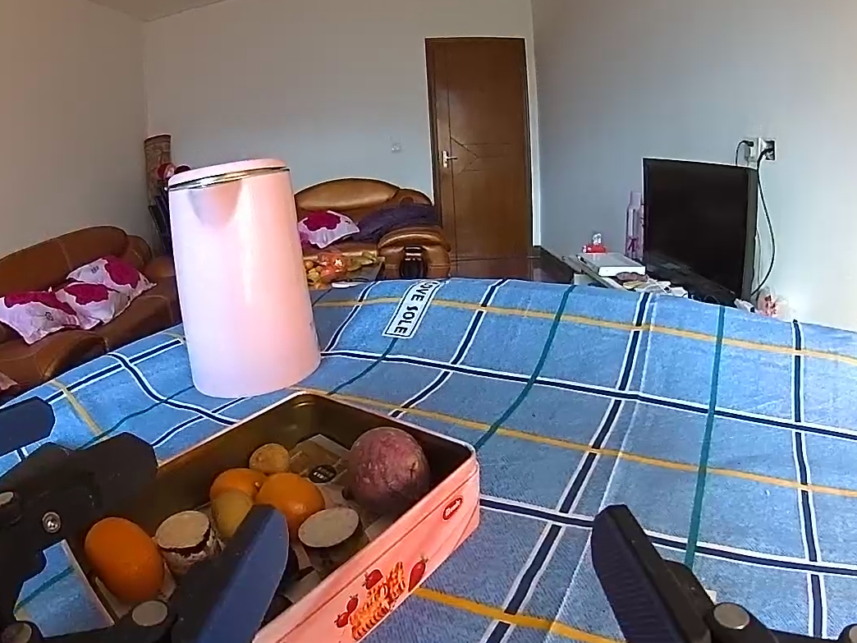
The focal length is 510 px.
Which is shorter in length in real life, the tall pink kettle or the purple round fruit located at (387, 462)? the purple round fruit
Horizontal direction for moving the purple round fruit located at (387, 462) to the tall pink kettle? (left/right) left
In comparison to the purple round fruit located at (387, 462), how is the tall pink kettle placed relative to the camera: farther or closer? farther
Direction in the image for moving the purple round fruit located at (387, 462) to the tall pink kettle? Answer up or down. up
